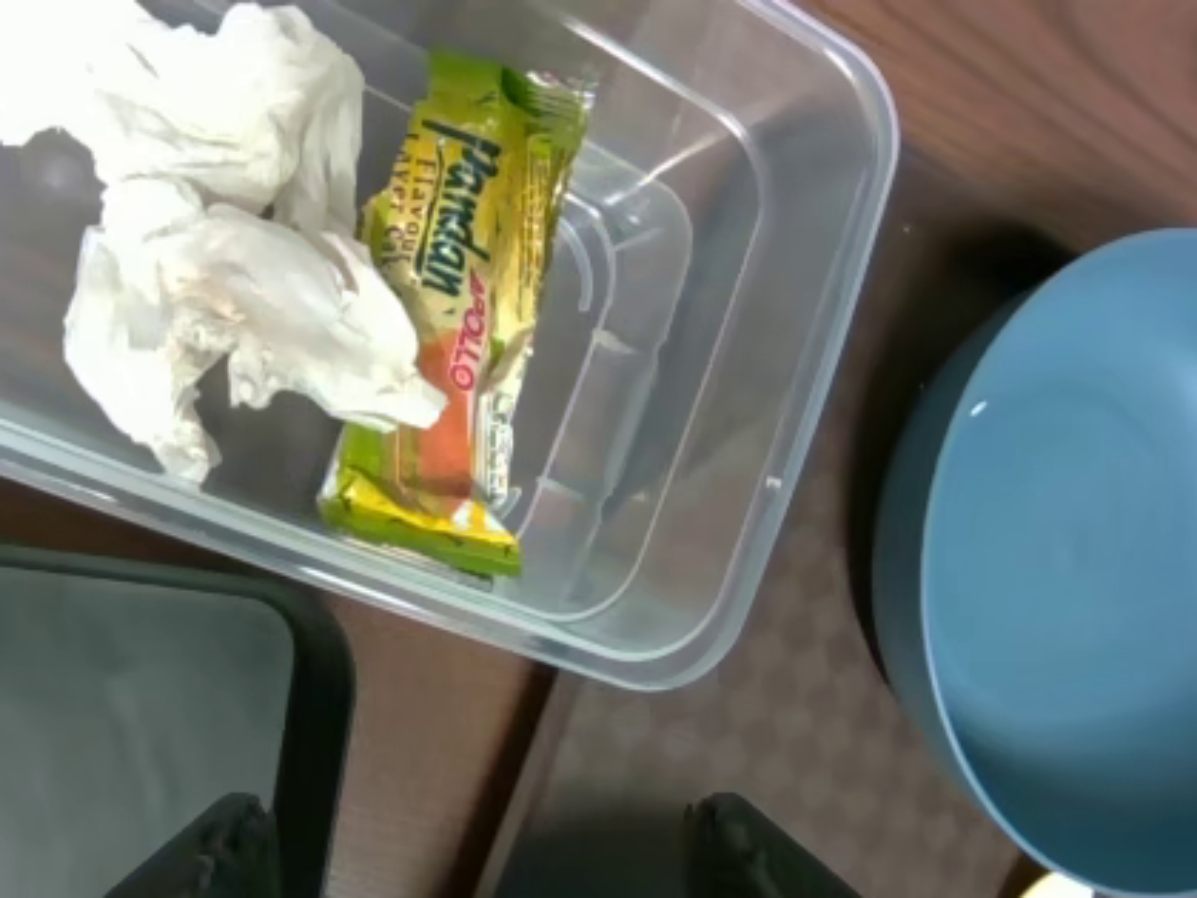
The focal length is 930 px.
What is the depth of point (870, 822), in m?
0.304
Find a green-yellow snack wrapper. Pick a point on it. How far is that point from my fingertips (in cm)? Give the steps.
Where the fingertips would meet: at (464, 843), depth ≈ 9.5 cm
Green-yellow snack wrapper: at (457, 229), depth ≈ 23.2 cm
Ahead = object depth - fingertip depth = 23.2 - 9.5 = 13.7 cm
Right of the fingertips ≈ -0.3 cm
Down from the fingertips ≈ -10.5 cm
Distance = sqrt(ahead^2 + right^2 + down^2) = sqrt(13.7^2 + (-0.3)^2 + (-10.5)^2) = 17.3 cm
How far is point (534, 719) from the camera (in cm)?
27.2
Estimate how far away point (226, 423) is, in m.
0.240
